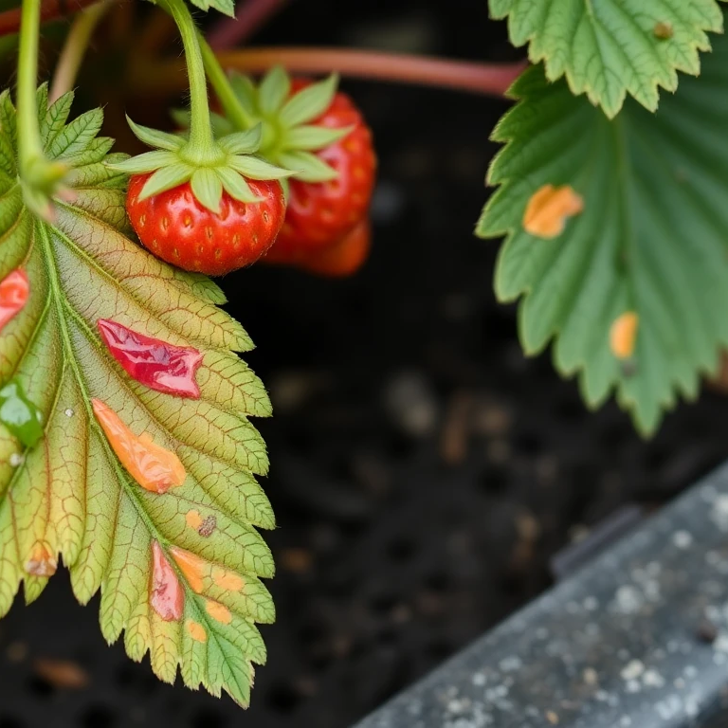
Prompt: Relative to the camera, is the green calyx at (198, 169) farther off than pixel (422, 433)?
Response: Nope

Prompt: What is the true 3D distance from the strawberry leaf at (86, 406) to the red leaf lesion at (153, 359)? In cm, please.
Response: The distance is about 1.2 centimeters.

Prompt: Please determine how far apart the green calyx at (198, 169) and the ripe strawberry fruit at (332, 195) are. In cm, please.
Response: I'd say 4.1 centimeters.

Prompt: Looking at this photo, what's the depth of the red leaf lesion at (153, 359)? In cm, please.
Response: Estimated at 25.9 centimeters.

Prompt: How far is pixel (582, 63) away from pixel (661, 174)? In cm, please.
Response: About 7.3 centimeters apart.

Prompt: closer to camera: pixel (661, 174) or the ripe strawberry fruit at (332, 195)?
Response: The ripe strawberry fruit at (332, 195) is the nearer one.

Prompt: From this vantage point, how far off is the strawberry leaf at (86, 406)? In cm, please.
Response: The strawberry leaf at (86, 406) sits about 25.9 centimeters away.

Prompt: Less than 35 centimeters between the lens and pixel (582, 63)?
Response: Yep

